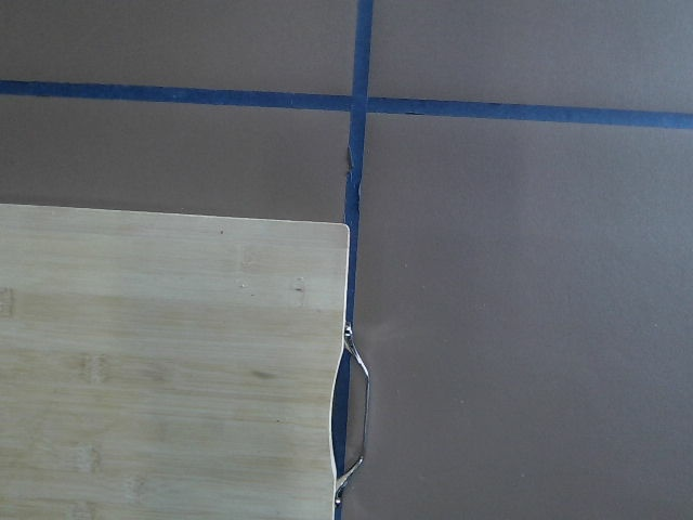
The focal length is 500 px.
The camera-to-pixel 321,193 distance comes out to 337 mm.
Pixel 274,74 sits 338 mm from the camera.
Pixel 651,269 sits 333 mm from the camera.
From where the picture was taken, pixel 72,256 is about 324 mm away.
